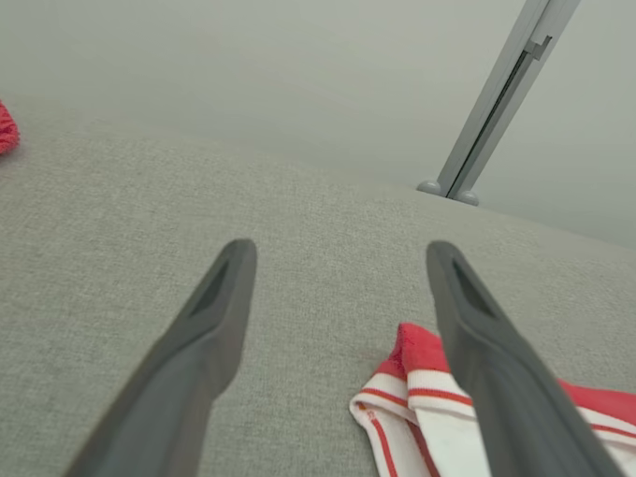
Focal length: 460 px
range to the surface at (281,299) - 259 mm
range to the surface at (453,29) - 605 mm
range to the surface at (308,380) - 222 mm
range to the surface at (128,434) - 64 mm
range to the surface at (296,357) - 230 mm
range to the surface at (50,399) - 189 mm
